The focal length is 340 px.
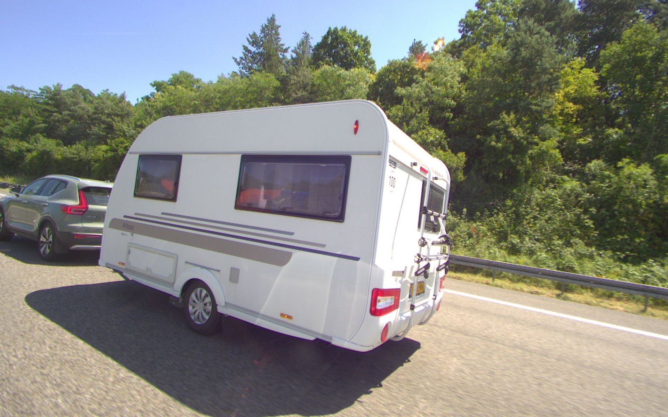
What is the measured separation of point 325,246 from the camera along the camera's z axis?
3.05 metres

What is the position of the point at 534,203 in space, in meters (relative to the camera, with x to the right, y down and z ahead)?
(9.06, -0.61, 15.60)

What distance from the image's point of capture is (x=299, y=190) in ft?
10.7

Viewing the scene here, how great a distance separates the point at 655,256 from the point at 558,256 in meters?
3.37

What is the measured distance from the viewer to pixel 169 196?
427 cm

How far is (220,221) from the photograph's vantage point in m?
3.79

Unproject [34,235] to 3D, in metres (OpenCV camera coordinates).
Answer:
(-5.96, 0.34, 6.81)

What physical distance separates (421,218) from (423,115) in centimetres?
77

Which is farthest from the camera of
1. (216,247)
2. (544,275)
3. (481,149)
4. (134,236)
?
(544,275)

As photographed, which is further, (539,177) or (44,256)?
(539,177)

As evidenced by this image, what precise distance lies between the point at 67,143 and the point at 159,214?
52634 millimetres

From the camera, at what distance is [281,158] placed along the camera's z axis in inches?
134

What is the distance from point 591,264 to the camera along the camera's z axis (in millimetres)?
12518

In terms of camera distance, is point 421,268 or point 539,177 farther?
point 539,177

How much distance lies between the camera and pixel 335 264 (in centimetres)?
297

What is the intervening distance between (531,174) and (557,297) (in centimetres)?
991

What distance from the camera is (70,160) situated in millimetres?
38454

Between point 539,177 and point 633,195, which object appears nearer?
point 633,195

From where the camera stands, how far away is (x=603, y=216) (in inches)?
557

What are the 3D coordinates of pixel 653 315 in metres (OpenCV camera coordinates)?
(8.68, 2.56, 9.38)

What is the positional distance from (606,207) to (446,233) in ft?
54.4

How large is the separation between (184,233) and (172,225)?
285mm

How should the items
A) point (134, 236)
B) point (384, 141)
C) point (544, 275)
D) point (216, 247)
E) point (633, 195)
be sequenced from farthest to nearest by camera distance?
point (633, 195), point (544, 275), point (134, 236), point (216, 247), point (384, 141)
